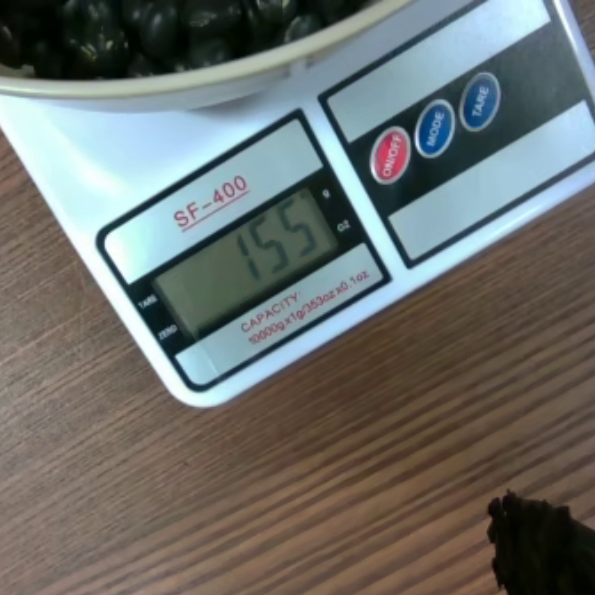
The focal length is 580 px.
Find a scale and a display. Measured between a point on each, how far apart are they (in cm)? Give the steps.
Scale: pixel (261, 212), depth ≈ 16.2 cm
Display: pixel (233, 272), depth ≈ 16.5 cm
Gap in the image plane ≈ 1.9 cm
Depth gap = 16.5 − 16.2 = 0.3 cm
Straight-line distance = √(gap in the image plane² + depth gap²) = √(1.9² + 0.3²) = 1.9 cm
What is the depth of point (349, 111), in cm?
15.8
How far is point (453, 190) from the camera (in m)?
0.17
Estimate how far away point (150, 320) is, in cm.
16.7
